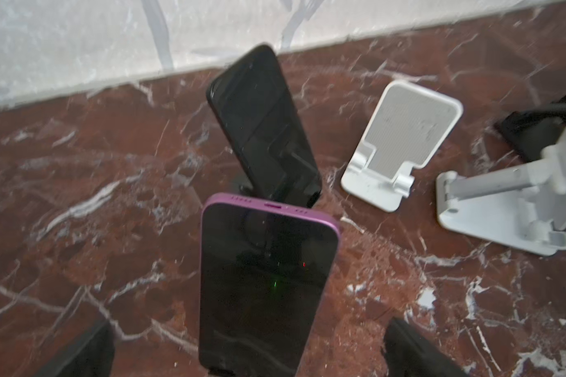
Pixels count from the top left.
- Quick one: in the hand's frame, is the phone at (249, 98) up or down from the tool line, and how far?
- up: 4 cm
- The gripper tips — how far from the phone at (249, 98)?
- 16 cm
